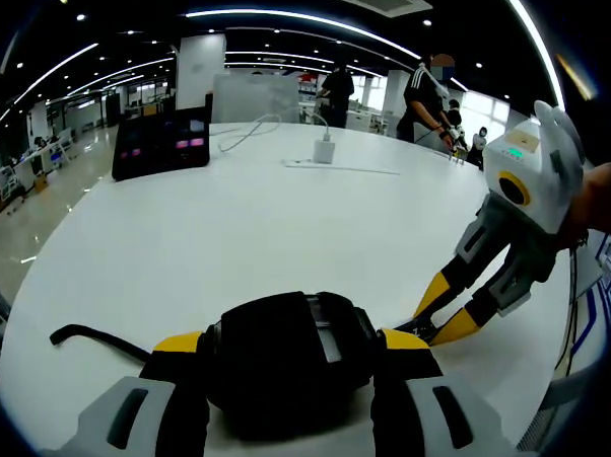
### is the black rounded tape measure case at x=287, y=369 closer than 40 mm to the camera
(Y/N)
N

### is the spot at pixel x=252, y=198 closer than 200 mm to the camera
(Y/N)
N

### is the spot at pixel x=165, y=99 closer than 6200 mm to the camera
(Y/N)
Y

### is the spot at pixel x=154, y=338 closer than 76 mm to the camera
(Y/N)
N

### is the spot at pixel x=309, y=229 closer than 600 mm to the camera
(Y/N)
Y

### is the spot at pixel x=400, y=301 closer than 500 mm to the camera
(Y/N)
Y

